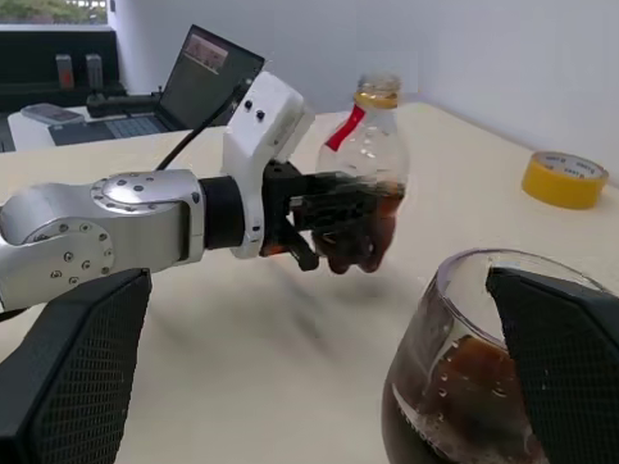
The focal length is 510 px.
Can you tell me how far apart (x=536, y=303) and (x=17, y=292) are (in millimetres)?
251

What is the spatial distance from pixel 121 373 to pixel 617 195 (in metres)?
0.769

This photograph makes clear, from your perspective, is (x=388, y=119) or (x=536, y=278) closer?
(x=536, y=278)

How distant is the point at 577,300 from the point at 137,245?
0.824 feet

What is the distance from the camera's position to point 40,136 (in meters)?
0.863

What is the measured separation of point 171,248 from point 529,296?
0.813 ft

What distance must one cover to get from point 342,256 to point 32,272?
21.9cm

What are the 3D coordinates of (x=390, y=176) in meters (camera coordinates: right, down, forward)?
(0.057, -0.040, 0.369)

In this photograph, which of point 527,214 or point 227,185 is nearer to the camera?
point 227,185

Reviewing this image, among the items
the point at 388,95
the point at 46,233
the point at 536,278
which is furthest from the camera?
the point at 388,95

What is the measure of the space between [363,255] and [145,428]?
198mm

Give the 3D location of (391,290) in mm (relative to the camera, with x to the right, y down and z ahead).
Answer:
(71, 51, 449)

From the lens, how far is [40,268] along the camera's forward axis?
25.4 cm

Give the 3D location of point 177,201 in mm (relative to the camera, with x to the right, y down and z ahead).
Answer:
(-79, -18, 297)

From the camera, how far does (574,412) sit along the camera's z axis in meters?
0.079

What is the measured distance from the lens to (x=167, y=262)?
0.310 m

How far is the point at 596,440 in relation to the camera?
0.243 ft

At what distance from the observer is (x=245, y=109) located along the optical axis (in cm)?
32.1

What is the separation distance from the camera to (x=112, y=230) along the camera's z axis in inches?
10.75

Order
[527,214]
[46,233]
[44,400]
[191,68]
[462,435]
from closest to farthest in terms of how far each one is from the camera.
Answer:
[44,400]
[462,435]
[46,233]
[527,214]
[191,68]

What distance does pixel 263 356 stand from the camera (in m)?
0.367

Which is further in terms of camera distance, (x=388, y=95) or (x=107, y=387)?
(x=388, y=95)

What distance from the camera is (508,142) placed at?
0.822 metres
